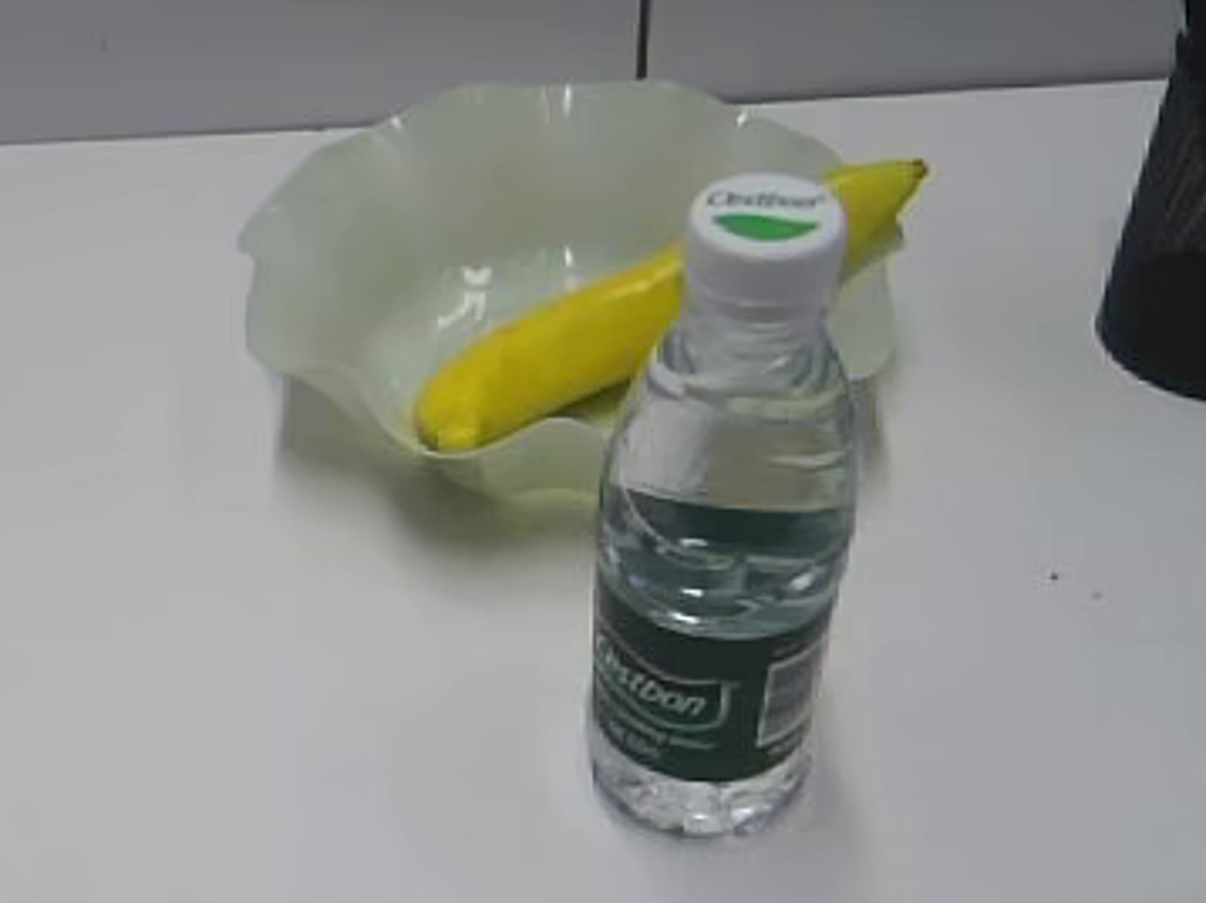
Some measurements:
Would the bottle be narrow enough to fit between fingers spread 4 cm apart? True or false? false
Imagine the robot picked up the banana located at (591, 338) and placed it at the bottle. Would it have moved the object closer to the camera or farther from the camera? closer
